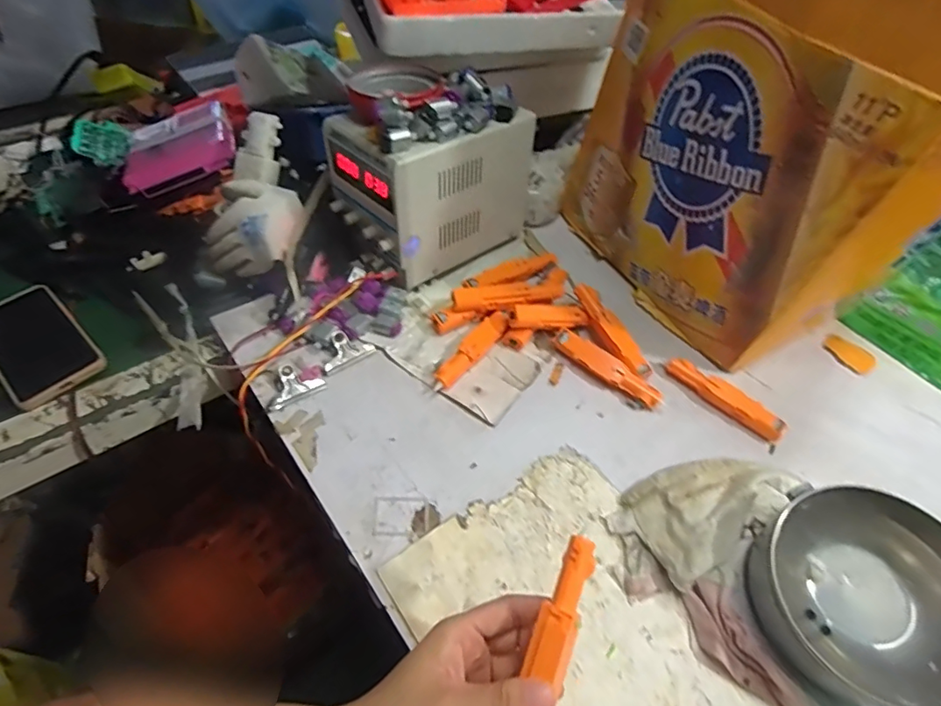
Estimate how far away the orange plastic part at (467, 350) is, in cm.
52.7
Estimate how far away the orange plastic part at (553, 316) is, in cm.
54.6
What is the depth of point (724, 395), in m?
0.506
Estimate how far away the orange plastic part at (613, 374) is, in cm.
53.2
